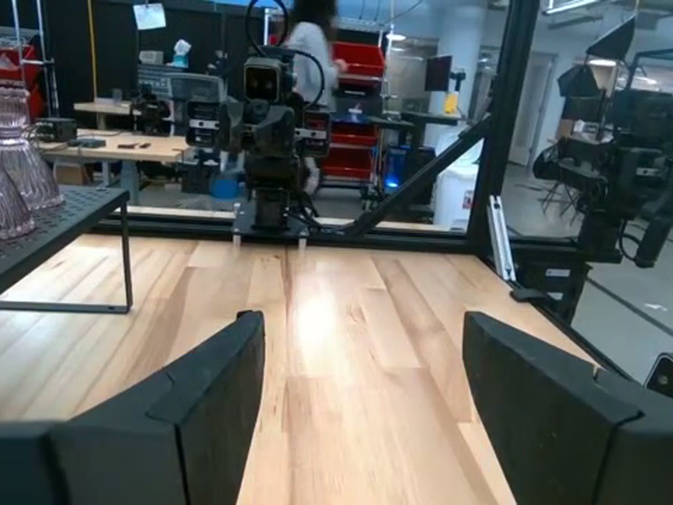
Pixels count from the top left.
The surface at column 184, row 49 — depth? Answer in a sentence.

The image puts the surface at column 184, row 49 at a depth of 365 cm.

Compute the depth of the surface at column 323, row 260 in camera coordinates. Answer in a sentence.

The distance between the camera and the surface at column 323, row 260 comes out to 71 cm.

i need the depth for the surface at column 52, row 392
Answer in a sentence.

The depth of the surface at column 52, row 392 is 37 cm.

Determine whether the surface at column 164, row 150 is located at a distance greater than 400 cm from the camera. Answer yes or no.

No.

